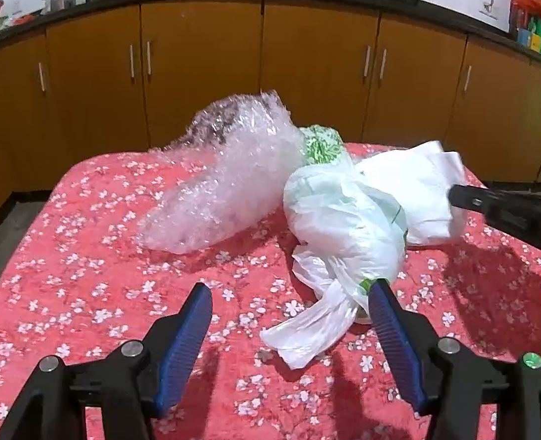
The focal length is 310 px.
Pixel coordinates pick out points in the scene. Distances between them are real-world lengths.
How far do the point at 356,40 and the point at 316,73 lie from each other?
0.572 feet

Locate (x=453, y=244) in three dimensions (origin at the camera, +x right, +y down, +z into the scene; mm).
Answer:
(168, 24, 246)

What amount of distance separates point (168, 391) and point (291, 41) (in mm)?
966

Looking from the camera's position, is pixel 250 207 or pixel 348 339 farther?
pixel 250 207

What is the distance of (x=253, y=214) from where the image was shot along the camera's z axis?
212 millimetres

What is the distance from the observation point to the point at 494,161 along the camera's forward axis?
1.152 metres

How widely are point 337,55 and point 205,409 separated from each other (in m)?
0.987

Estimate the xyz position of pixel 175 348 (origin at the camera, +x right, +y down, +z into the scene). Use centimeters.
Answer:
(-2.8, 3.7, 8.1)

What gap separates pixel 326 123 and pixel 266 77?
26.4 cm

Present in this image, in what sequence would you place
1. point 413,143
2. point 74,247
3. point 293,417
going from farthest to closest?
point 413,143 > point 74,247 > point 293,417

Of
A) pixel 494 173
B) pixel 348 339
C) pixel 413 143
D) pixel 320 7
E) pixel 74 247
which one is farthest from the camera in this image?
pixel 494 173

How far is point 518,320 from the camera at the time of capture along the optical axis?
6.84 inches

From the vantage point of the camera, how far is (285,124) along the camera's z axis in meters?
0.194

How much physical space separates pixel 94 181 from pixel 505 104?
1.460 m

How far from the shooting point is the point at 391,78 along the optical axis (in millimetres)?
914

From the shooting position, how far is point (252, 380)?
6.06 inches

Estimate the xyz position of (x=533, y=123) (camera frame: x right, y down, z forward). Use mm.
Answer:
(1272, -460, 1024)

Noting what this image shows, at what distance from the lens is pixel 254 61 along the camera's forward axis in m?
0.858

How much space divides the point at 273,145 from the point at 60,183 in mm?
273

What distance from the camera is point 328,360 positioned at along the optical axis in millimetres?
164

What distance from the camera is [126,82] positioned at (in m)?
0.844

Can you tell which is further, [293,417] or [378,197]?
[378,197]

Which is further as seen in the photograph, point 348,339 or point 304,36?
point 304,36
